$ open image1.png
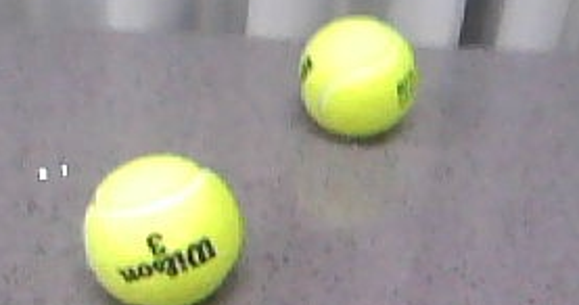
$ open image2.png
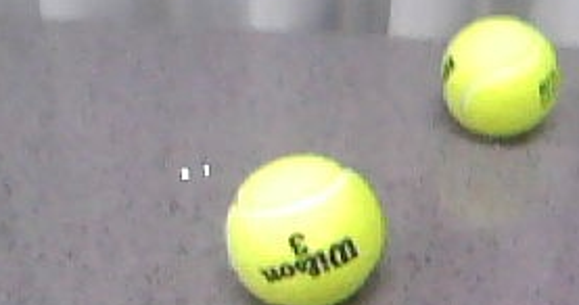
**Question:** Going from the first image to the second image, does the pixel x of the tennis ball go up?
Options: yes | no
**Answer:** yes

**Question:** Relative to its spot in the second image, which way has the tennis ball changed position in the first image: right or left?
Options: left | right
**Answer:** left

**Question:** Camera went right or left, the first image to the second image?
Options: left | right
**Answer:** left

